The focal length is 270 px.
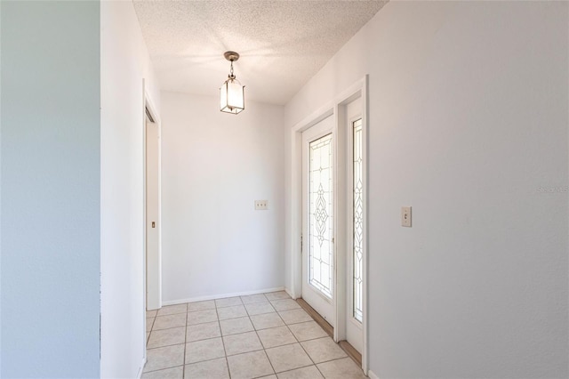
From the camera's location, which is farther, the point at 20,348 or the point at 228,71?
the point at 228,71

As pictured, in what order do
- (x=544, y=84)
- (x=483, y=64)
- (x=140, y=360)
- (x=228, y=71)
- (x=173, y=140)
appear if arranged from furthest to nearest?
1. (x=173, y=140)
2. (x=228, y=71)
3. (x=140, y=360)
4. (x=483, y=64)
5. (x=544, y=84)

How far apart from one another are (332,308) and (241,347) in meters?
0.87

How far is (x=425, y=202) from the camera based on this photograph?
1420 mm

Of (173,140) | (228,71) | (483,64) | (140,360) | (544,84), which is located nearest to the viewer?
(544,84)

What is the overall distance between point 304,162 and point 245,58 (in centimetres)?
131

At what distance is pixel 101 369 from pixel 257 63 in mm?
2334

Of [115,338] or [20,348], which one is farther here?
[115,338]

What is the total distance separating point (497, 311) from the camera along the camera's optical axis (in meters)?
1.07

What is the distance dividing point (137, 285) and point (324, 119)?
2.11 m

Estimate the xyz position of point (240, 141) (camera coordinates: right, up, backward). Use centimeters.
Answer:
(-54, 59, -335)

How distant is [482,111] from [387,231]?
83cm

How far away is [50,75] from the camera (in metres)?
1.04

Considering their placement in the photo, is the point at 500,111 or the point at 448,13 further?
the point at 448,13

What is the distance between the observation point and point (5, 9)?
3.31 ft

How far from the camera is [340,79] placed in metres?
2.23

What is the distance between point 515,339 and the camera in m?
1.01

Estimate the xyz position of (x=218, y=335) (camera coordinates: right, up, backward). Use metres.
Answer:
(-0.58, -1.28, -2.40)

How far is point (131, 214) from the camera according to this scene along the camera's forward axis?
1611mm

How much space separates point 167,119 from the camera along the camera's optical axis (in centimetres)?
307

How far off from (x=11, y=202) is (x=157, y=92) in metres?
2.13

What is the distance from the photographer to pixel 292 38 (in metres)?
2.05

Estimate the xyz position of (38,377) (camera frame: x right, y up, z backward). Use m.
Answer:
(-0.92, -0.70, -1.02)
